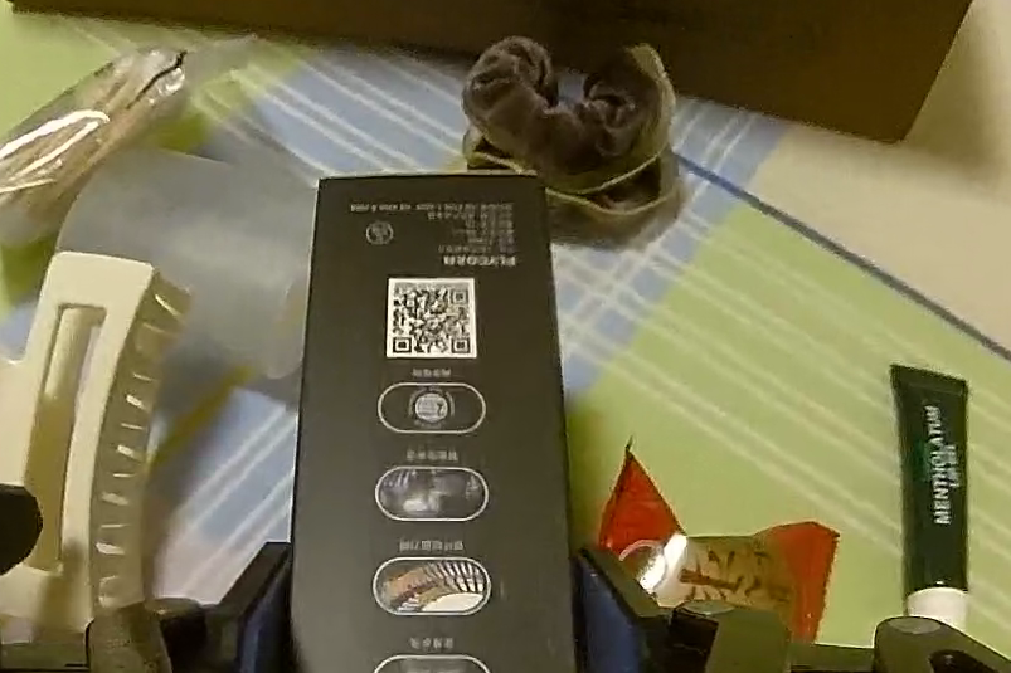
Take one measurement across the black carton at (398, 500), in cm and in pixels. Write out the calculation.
True size ≈ 3.6 cm
Endpoints: (295, 500), (565, 500)
Size in pixels = 565 - 295 = 270 px
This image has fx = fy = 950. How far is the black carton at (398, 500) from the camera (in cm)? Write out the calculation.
Depth = focal length * true size / size in pixels = 950 * 3.6 / 270 = 12.7 cm
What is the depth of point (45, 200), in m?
0.242
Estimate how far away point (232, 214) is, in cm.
24.1
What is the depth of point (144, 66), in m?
0.251
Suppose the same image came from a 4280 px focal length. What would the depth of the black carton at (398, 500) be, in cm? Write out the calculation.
Depth = focal length * true size / size in pixels = 4280 * 3.6 / 270 = 57.1 cm
